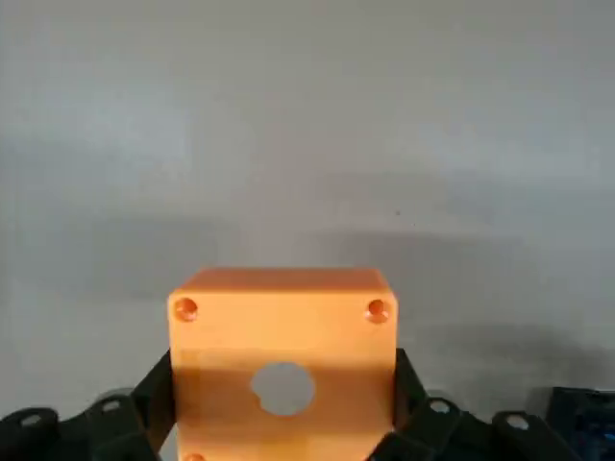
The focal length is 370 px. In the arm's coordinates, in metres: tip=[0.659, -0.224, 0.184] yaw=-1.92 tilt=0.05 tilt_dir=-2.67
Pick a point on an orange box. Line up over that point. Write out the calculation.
Orange box: pixel (237, 321)
Spot straight below the gripper: (295, 258)
Offset right in the picture ≈ -0.015 m
Offset up in the picture ≈ 0.027 m, ignoring height (the point only appears below the landing spot because of the viewpoint)
Picture right, in the arm's axes = (cos(yaw), sin(yaw)) = (cos(-1.92), sin(-1.92)) = (-0.342, -0.940)
Picture up, in the arm's axes = (-sin(yaw), cos(yaw)) = (0.940, -0.342)
Move = offset right × picture right + offset up × picture up = -0.015 × (-0.342, -0.940) + 0.027 × (0.940, -0.342) = (0.031, 0.005) m
Target = tip + move = (0.659, -0.224) + (0.031, 0.005) = (0.690, -0.219) m
Distance to move = √(0.031² + 0.005²) = 0.031 m
Lined up already (within 0.02 m)? 0.031 ≥ 0.02, so no
